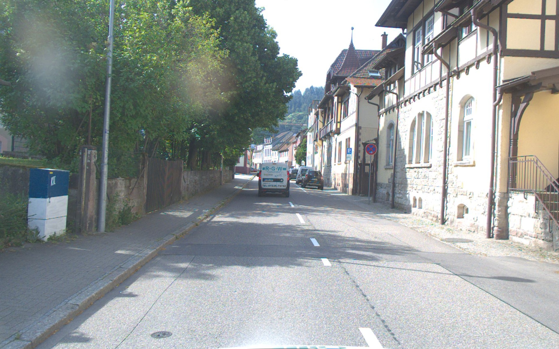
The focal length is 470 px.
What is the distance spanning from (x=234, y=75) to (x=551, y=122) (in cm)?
1478

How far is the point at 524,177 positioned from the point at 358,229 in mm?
4393

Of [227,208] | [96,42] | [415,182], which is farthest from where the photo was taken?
[415,182]

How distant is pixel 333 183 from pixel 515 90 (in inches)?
1356

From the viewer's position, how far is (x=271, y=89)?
23913mm

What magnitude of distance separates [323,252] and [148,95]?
15.5ft

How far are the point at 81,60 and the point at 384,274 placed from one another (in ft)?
21.8

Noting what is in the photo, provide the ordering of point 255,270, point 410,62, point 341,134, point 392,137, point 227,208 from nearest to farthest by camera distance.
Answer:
point 255,270, point 227,208, point 410,62, point 392,137, point 341,134

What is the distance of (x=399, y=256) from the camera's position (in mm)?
8681

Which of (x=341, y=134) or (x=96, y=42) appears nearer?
(x=96, y=42)

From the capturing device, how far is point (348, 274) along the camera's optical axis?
6.78 metres

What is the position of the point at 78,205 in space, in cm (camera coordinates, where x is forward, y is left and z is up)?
(913, 400, -63)

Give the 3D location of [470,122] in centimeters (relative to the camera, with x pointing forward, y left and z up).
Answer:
(1468, -581, 145)

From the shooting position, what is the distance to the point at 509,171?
11943 millimetres

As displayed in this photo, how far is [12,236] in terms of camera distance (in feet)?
24.5

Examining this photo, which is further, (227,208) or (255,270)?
(227,208)

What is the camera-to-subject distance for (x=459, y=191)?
14391 millimetres

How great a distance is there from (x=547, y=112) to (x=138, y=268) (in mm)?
10586

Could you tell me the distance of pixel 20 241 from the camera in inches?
294

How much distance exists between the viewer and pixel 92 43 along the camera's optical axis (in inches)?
415

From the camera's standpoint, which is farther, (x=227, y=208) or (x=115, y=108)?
(x=227, y=208)

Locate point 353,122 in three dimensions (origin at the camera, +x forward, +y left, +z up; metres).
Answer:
(34.39, -5.08, 3.44)

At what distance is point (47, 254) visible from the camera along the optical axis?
22.9 ft
